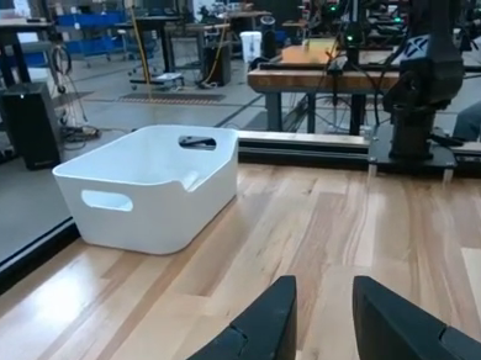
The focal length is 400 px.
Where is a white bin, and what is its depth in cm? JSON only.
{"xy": [148, 185], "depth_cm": 36.7}
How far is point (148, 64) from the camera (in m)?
5.404
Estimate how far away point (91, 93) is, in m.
5.084
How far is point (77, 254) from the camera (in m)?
0.412
